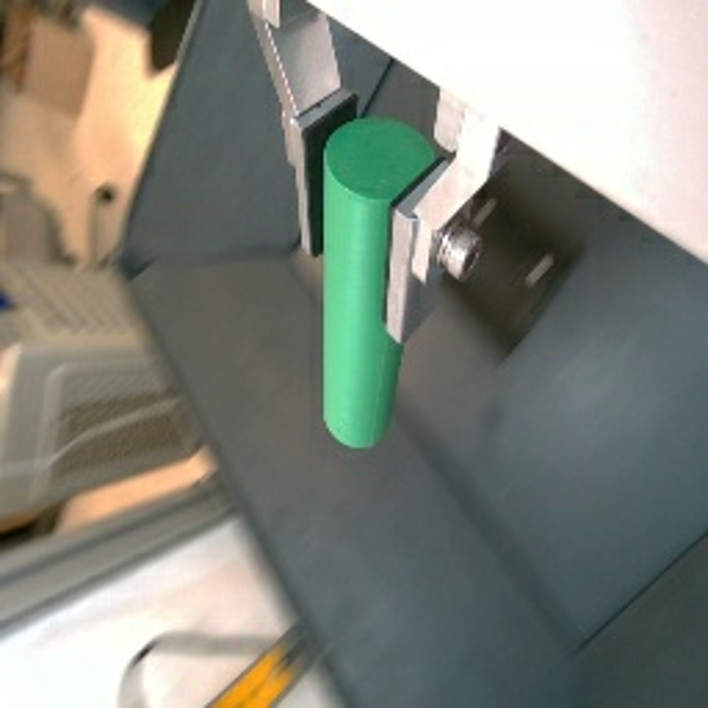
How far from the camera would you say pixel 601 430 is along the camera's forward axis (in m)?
0.43

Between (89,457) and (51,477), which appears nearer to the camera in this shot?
(51,477)

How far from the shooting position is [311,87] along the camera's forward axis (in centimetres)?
12.7

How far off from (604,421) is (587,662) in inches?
7.14

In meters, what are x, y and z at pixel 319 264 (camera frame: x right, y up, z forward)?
(-0.037, 0.094, 0.604)

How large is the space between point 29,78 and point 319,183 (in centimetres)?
269.0

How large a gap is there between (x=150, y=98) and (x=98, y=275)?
0.91m

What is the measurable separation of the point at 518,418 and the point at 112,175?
2373 mm

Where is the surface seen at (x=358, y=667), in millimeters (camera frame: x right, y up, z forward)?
(12, -235, 428)

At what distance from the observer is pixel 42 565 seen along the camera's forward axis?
390 millimetres

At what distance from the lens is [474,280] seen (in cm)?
47.9

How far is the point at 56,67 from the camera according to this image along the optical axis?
2168 mm

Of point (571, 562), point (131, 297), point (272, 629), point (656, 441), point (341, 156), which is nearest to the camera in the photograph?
point (341, 156)

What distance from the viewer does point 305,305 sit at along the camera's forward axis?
0.59 meters

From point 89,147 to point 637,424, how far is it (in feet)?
8.83

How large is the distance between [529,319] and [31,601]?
1.683ft

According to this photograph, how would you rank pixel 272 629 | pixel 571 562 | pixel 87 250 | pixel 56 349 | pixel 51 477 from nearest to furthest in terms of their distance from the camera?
pixel 571 562, pixel 272 629, pixel 56 349, pixel 51 477, pixel 87 250

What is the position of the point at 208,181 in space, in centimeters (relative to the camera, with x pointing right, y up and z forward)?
(-18.4, 17.4, 57.6)

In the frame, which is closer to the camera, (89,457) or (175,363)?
(175,363)

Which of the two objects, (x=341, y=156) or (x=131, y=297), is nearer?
(x=341, y=156)

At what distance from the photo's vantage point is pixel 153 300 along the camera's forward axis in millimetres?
588

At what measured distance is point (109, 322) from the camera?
1.19 meters

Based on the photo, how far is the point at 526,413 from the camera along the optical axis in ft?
1.53
